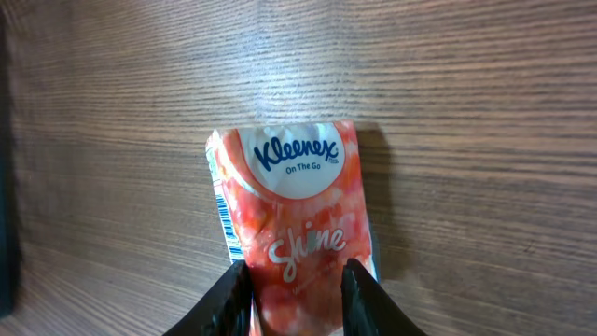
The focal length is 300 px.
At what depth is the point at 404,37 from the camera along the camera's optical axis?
0.379ft

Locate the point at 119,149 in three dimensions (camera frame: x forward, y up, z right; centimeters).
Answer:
(20.3, 1.3, -12.1)

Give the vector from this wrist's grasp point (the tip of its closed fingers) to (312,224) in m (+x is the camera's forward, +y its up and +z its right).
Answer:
(0.000, 0.016, 0.005)

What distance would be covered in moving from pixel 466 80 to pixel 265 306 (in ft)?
0.333

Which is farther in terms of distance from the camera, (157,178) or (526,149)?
(157,178)

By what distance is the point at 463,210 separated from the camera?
0.111 m

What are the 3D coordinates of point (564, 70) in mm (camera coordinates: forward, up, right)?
(94, 31, 84)

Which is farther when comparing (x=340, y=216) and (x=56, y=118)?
(x=56, y=118)

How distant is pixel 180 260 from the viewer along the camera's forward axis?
184 mm

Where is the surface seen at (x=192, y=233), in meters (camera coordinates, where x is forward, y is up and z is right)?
(0.177, -0.038, -0.062)

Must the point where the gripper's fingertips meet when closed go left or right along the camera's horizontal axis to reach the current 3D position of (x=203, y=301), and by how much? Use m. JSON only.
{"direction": "left", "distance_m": 0.021}

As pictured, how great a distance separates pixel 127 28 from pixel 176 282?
163mm

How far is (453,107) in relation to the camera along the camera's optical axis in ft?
0.359

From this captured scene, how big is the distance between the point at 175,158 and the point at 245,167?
0.109 m

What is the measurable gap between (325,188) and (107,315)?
0.225 meters

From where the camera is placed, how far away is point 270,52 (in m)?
0.144

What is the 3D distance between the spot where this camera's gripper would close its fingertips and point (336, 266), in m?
0.014

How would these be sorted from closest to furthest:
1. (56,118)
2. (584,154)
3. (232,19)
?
(584,154) < (232,19) < (56,118)

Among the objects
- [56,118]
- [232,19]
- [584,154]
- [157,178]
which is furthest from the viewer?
[56,118]

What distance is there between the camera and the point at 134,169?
0.644 ft

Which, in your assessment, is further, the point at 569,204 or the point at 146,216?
the point at 146,216

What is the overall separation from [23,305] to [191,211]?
0.854 ft

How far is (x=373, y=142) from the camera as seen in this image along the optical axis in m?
0.124

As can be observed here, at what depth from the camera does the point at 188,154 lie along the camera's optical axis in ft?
0.568

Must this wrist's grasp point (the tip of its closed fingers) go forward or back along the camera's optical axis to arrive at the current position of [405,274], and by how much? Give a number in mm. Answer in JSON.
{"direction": "forward", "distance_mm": 27}

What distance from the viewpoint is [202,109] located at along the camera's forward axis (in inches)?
6.54
